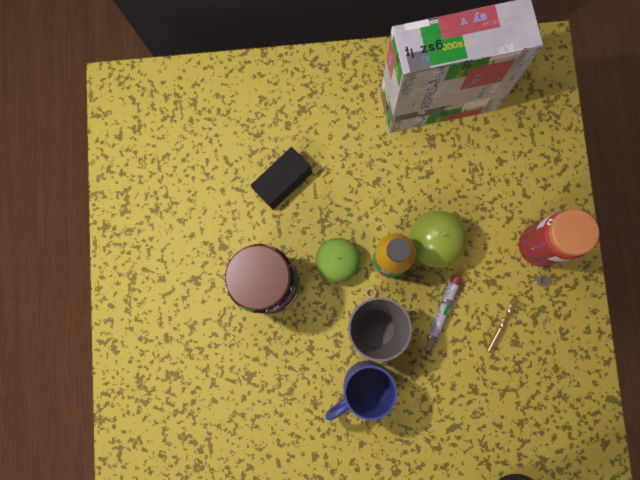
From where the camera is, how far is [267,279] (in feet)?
2.418

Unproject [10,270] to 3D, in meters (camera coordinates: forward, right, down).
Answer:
(1.682, -0.885, 0.087)

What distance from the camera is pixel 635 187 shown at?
1642mm

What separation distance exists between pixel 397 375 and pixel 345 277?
0.543ft

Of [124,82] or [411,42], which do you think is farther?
[124,82]

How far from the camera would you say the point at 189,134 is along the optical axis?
0.921m

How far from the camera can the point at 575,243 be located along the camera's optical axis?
0.733 m

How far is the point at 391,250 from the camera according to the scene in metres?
0.747

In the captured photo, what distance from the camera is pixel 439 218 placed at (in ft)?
2.683

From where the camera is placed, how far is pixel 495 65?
72.0 centimetres

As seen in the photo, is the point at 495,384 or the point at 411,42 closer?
the point at 411,42

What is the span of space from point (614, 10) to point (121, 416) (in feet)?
5.582

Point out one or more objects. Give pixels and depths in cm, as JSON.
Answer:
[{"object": "jar", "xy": [262, 279], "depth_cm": 73.7}, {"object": "bottle", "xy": [394, 255], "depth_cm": 74.6}]

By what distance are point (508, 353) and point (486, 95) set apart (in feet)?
1.220

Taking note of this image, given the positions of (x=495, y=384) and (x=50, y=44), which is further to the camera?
(x=50, y=44)

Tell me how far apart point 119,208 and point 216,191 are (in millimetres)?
153

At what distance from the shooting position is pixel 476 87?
784 millimetres

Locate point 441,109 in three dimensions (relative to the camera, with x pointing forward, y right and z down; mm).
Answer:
(846, 175, -188)
